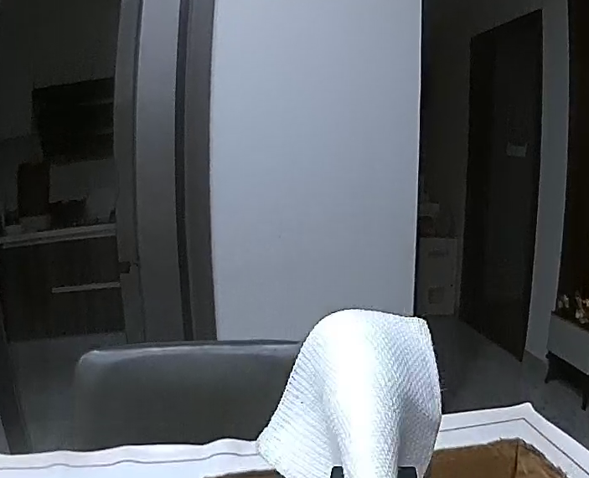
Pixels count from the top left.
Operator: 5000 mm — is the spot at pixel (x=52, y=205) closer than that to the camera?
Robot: Yes
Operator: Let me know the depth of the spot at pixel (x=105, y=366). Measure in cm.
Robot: 66.5 cm
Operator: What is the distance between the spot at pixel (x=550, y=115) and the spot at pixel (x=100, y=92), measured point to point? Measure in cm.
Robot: 280.1 cm
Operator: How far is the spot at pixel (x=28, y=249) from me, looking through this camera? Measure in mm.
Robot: 3120 mm
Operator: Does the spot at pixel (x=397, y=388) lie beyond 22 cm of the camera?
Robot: No
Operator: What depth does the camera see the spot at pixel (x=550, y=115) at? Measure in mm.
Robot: 2446 mm
